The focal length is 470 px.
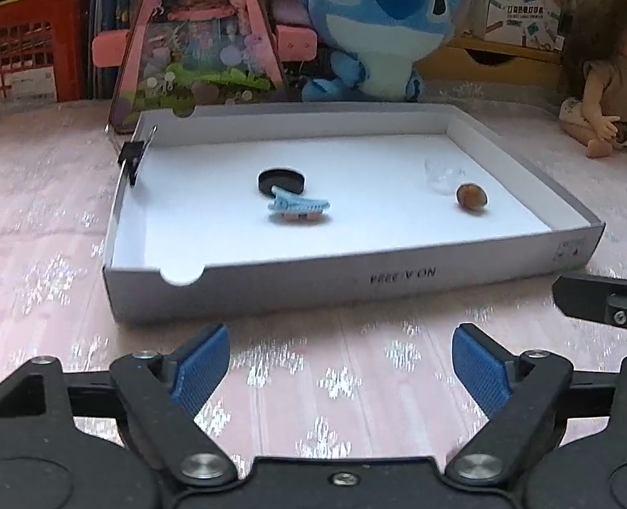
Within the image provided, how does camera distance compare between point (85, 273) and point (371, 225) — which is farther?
point (371, 225)

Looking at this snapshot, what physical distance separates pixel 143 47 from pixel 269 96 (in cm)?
13.3

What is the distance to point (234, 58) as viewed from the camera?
0.413m

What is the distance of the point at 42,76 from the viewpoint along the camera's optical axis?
0.448 meters

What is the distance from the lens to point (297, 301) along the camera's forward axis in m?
0.233

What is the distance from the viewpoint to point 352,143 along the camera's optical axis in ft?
1.367

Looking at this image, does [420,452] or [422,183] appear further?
[422,183]

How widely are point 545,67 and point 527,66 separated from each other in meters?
0.030

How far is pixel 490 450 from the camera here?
0.064 m

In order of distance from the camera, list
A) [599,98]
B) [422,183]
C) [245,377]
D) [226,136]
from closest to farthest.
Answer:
[245,377] < [422,183] < [226,136] < [599,98]

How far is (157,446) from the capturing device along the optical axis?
0.067m

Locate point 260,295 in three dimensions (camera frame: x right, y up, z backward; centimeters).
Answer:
(-2.6, -2.0, -22.5)

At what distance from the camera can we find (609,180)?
0.412 meters

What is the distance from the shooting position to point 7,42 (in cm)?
41.7

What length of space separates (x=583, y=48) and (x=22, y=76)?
0.690 m

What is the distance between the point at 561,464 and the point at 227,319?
19.1 cm

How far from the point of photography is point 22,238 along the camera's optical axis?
267mm

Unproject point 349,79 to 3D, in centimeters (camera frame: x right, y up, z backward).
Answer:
(3.4, 16.9, -43.0)

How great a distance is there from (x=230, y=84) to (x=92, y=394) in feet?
1.279

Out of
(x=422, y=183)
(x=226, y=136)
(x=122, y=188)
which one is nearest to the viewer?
(x=122, y=188)

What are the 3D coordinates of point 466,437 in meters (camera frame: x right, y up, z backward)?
(0.065, -0.080, -0.183)

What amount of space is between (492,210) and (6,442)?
34.0 centimetres

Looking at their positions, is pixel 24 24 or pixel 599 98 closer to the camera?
pixel 24 24
